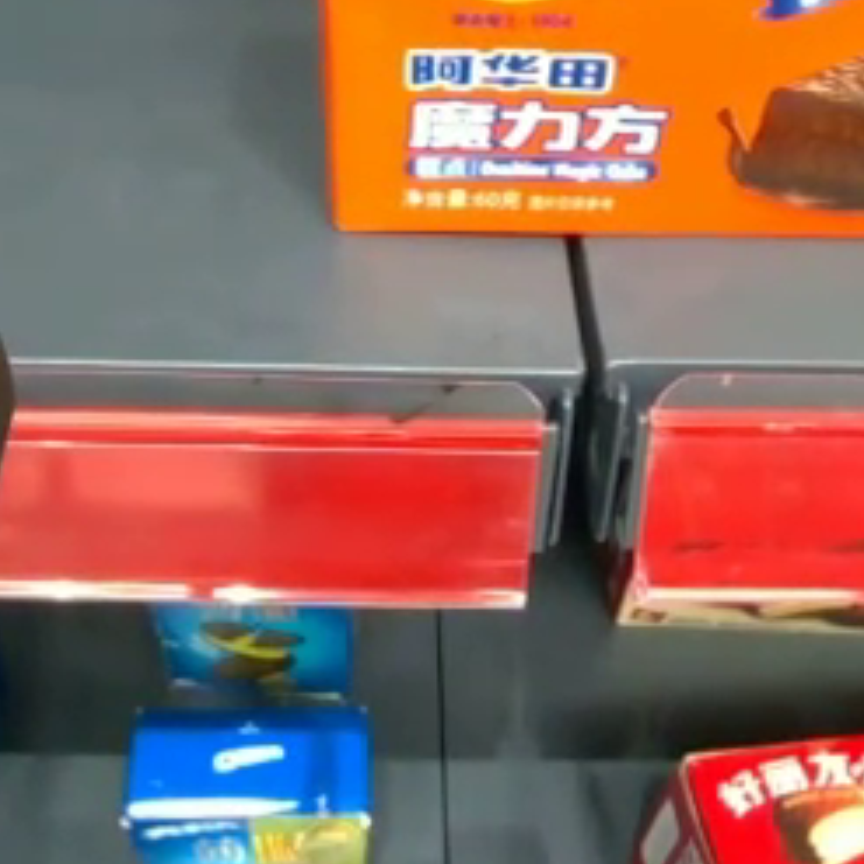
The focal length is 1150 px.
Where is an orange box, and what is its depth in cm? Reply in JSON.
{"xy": [858, 12], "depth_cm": 19.9}
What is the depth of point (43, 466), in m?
0.22
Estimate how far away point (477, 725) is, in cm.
61.1
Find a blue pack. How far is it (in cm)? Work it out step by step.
Position in the image: (246, 778)
Edge pixels: (124, 811), (369, 811)
Size in pixels = 369 - 124 = 245 px
Real size ≈ 9.9 cm
Depth = focal length * real size / size in pixels = 1150 * 9.9 / 245 = 46.5 cm
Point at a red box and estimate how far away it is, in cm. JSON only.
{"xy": [827, 844], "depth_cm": 47.2}
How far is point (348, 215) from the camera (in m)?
0.24
